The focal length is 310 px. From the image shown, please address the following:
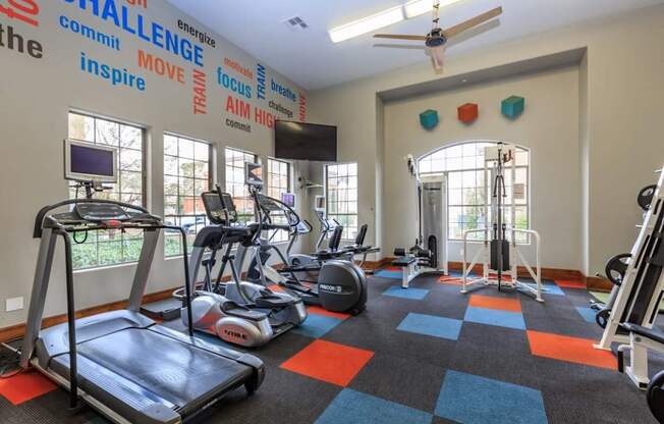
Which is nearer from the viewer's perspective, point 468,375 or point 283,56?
point 468,375

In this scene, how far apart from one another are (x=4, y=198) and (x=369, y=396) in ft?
12.9

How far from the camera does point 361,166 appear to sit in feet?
23.6

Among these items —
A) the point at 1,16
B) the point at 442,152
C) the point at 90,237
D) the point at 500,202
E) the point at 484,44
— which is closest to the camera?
the point at 1,16

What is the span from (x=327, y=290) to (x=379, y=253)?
11.0ft

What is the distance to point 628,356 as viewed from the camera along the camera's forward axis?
8.88 ft

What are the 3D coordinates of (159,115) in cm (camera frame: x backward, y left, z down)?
(-449, 254, -142)

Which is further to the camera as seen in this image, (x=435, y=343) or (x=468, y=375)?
(x=435, y=343)

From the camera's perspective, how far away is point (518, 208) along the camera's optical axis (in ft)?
20.8

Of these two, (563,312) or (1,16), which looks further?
(563,312)

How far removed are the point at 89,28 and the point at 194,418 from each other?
4.47m

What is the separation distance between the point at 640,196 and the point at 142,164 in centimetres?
668

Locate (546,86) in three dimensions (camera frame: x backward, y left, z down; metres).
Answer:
(-6.00, -4.21, -2.47)

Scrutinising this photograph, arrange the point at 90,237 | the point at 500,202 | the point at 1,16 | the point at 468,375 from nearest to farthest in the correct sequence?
the point at 468,375
the point at 1,16
the point at 90,237
the point at 500,202

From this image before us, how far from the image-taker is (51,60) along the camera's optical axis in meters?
3.40

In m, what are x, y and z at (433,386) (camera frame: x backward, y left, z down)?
(-2.32, -0.77, 1.33)

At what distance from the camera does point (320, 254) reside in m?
4.89

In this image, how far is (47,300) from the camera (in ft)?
11.1

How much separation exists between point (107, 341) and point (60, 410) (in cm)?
62

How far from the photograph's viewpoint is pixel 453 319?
12.4ft

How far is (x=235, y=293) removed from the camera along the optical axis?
381cm

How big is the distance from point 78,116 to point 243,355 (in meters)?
3.62

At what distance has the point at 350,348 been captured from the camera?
3002 millimetres
